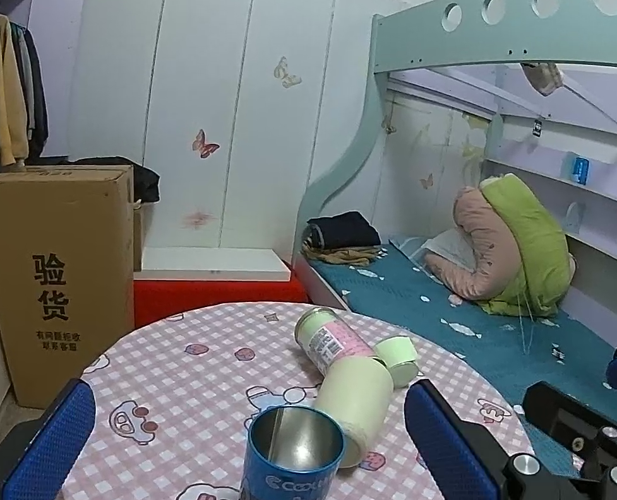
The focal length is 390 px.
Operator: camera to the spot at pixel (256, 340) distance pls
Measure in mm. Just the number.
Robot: 568
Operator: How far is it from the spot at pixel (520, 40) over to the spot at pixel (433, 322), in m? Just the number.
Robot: 1.034
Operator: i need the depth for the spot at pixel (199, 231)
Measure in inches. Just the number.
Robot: 73.3
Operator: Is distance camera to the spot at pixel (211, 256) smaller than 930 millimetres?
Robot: no
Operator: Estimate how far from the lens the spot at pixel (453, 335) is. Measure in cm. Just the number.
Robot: 133.3
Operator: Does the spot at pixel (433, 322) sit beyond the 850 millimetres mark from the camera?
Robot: yes
